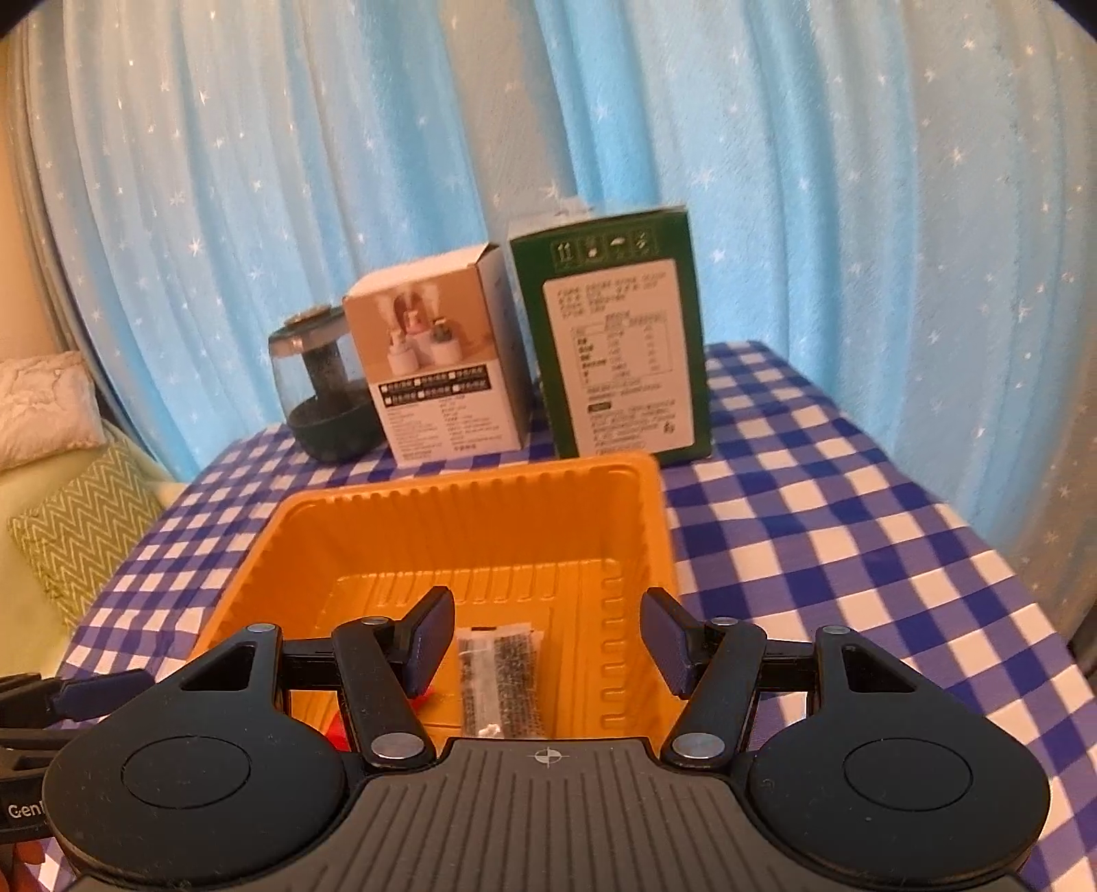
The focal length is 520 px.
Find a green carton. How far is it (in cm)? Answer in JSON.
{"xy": [607, 286], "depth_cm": 34.0}
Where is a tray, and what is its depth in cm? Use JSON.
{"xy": [557, 546], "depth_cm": 34.0}
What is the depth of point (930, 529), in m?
0.286
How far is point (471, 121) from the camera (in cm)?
50.8
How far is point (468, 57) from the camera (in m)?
0.451
